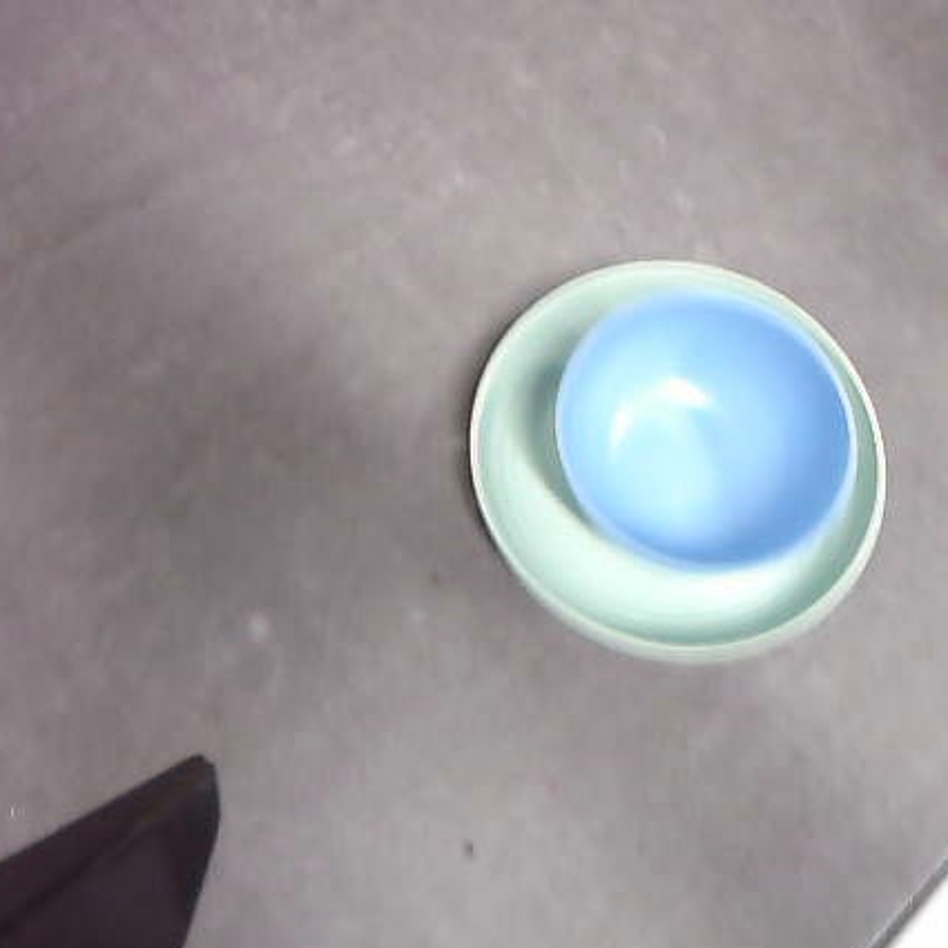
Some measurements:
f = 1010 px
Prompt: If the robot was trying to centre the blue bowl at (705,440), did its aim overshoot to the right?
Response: No

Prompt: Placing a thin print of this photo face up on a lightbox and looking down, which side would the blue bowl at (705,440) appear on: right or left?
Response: Right

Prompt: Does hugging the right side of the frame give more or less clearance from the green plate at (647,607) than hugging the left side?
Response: Less

